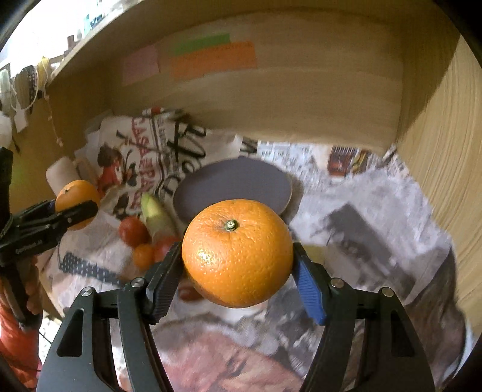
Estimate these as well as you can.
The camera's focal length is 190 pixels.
- How broad is the small citrus near column 236, row 245?
A. 0.057m
B. 0.033m
- A
- Tell me which of the small citrus near column 236, row 245 and the red tomato near column 163, row 245 is more distant from the lens.
A. the red tomato
B. the small citrus
- A
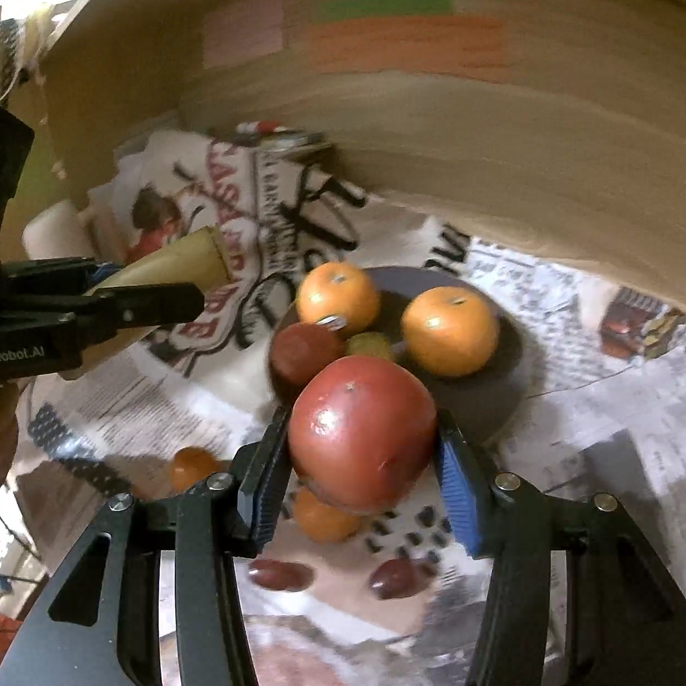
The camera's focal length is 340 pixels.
- How broad is the red tomato near column 365, row 420?
A. 0.025m
B. 0.044m
C. 0.140m
D. 0.078m
- B
- Tell me which of the grey plate and the red tomato near column 365, row 420 is more distant from the lens.
A. the red tomato
B. the grey plate
- B
